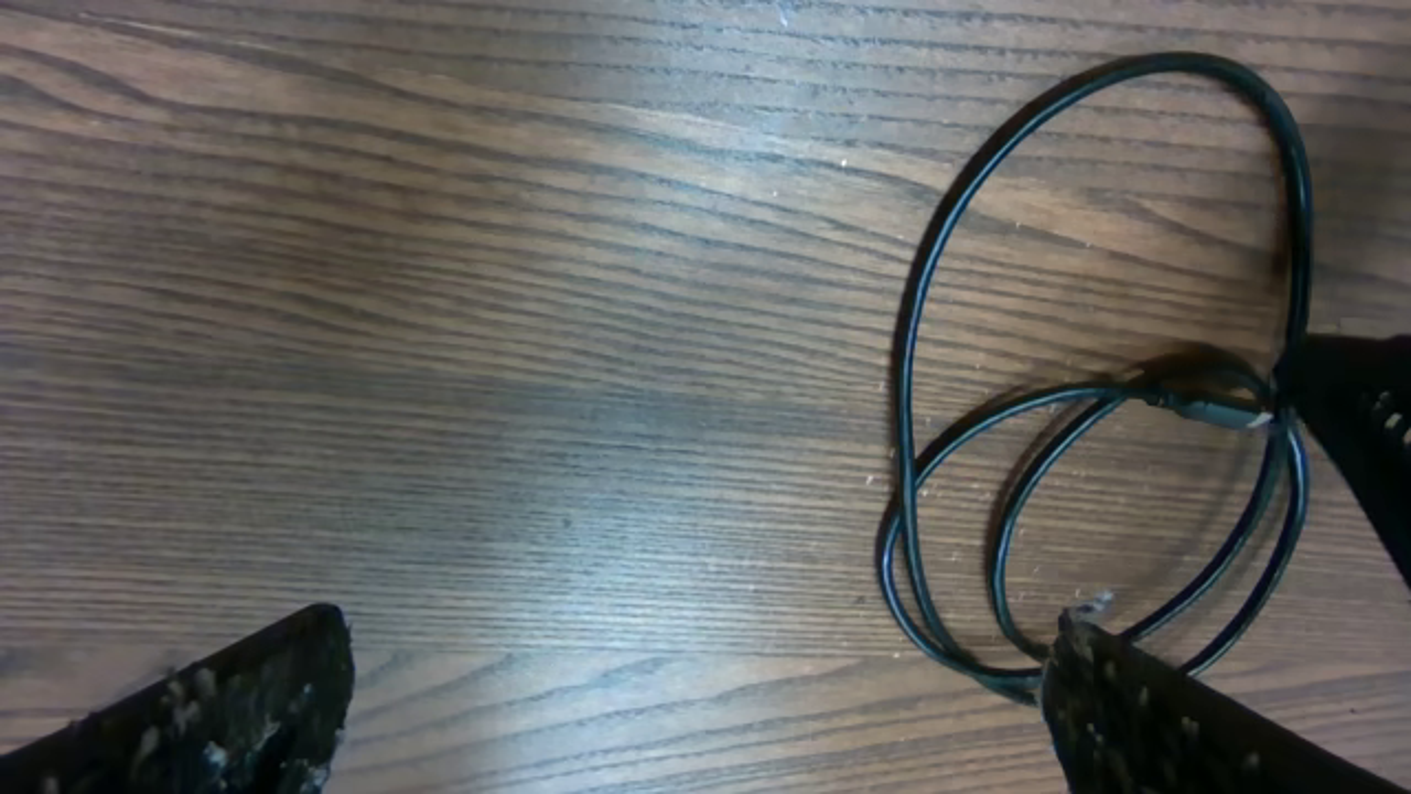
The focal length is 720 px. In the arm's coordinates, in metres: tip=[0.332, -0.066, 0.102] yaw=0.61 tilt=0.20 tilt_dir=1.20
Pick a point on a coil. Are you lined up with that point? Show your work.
Coil: pixel (949, 331)
Going straight down, the gripper lands at: (636, 385)
Offset right in the image ≈ 0.091 m
Offset up in the image ≈ 0.013 m
Image right, in the arm's axes = (cos(yaw), sin(yaw)) = (cos(0.61), sin(0.61)) = (0.820, 0.573)
Image up, in the arm's axes = (-sin(yaw), cos(yaw)) = (-0.573, 0.820)
Move = offset right × image right + offset up × image up = 0.091 × (0.820, 0.573) + 0.013 × (-0.573, 0.820) = (0.067, 0.063) m
Target = tip + move = (0.332, -0.066) + (0.067, 0.063) = (0.399, -0.003) m
Distance to move = √(0.067² + 0.063²) = 0.092 m
Lined up (within 0.02 m)? 0.092 ≥ 0.02, so no
